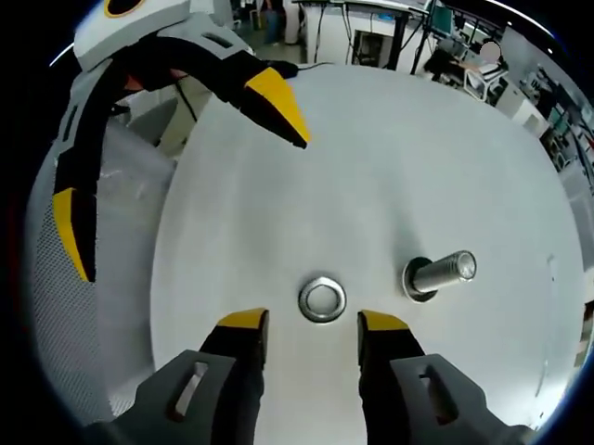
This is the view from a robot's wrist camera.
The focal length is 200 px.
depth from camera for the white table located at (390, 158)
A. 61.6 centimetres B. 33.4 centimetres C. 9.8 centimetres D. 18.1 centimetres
D. 18.1 centimetres
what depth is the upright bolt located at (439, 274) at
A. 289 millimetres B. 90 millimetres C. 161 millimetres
B. 90 millimetres
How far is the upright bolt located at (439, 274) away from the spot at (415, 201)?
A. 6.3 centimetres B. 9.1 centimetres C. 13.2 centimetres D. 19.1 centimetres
B. 9.1 centimetres
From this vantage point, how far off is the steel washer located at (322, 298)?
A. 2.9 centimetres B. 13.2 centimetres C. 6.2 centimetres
B. 13.2 centimetres
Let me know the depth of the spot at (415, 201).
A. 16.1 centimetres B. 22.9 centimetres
A. 16.1 centimetres
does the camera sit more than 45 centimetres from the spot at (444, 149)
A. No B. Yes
A. No
